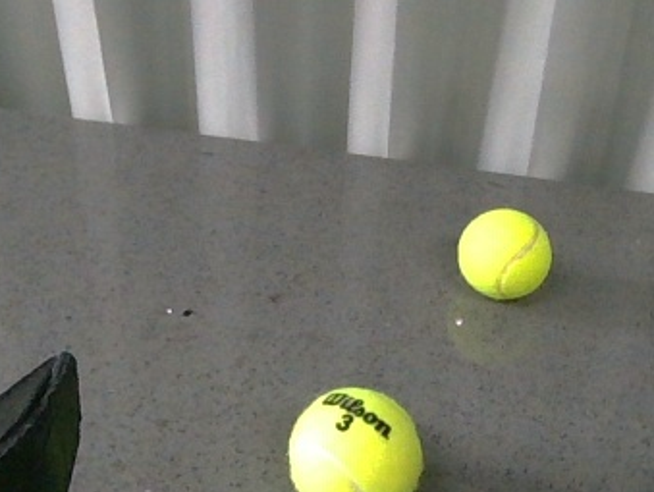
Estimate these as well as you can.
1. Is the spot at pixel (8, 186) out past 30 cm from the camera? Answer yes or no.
Yes
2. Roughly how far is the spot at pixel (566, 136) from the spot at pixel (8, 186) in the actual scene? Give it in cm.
Taking depth into account, the spot at pixel (566, 136) and the spot at pixel (8, 186) are 50.2 cm apart.
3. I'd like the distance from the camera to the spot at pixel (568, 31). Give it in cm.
From the lens, the spot at pixel (568, 31) is about 65.6 cm away.
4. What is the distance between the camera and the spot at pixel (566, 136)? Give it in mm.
Looking through the camera, the spot at pixel (566, 136) is about 705 mm away.
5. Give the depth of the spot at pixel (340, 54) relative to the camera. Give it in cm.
The depth of the spot at pixel (340, 54) is 69.9 cm.
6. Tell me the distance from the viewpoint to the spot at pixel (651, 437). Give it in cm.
The distance between the lens and the spot at pixel (651, 437) is 45.7 cm.
